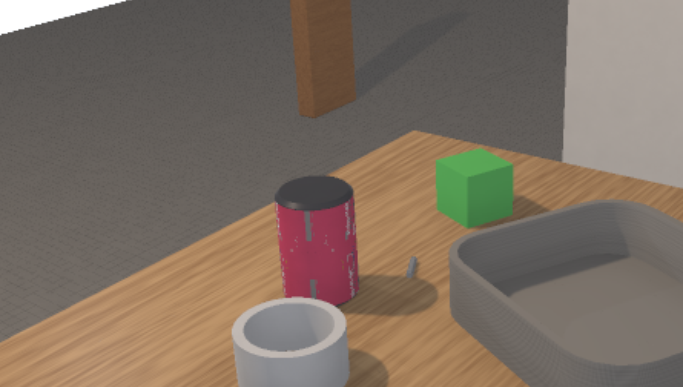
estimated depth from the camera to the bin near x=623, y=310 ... 88.5 cm
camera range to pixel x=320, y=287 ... 91.0 cm
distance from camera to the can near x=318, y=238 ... 88.9 cm
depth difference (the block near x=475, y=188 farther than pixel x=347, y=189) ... 14.5 cm
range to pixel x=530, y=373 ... 78.7 cm
